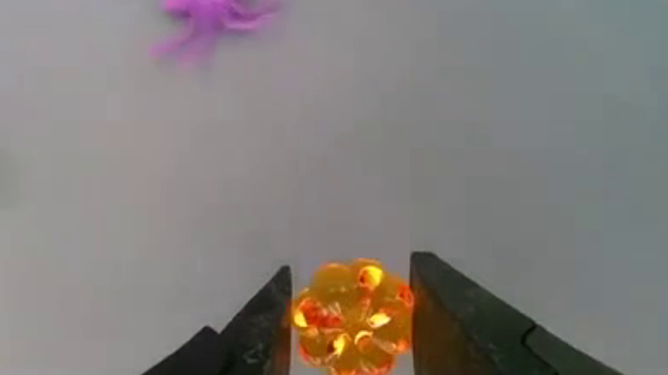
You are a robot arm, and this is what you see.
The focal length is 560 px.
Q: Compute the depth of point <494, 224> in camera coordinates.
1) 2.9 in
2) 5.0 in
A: 2)
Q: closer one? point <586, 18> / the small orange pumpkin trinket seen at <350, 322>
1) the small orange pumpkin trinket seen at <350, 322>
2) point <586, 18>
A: 1)
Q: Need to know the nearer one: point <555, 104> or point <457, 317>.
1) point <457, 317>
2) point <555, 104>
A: 1)
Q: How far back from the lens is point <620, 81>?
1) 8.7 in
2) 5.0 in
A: 2)
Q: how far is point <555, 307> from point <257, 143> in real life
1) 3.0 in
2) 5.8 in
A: 1)
